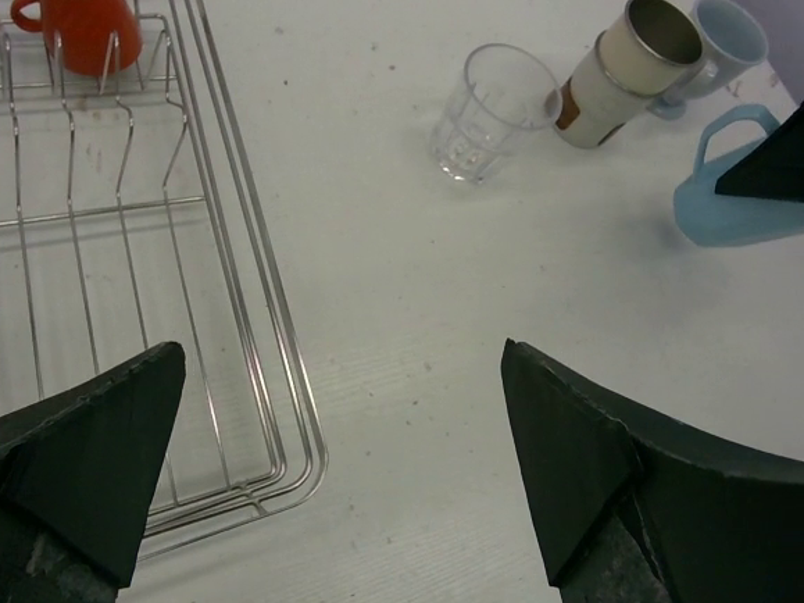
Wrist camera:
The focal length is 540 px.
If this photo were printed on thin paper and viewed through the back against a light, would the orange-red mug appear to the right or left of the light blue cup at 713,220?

right

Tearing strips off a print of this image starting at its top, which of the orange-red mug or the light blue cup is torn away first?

the orange-red mug

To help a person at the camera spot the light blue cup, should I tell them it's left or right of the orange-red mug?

right

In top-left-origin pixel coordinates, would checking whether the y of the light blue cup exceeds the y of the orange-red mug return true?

yes

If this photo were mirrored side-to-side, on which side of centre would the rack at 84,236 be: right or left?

right

